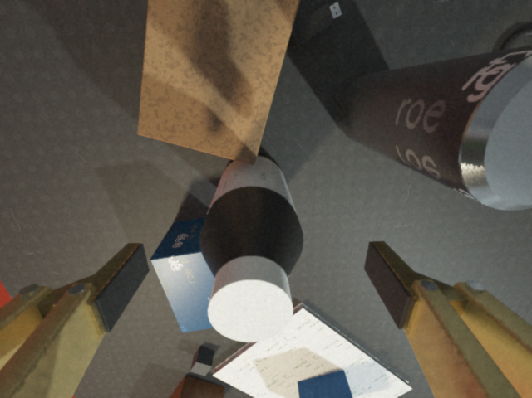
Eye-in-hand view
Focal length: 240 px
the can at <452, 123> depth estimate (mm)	81
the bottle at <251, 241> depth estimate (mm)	99
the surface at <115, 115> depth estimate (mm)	190
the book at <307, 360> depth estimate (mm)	303
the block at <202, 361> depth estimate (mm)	285
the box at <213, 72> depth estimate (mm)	132
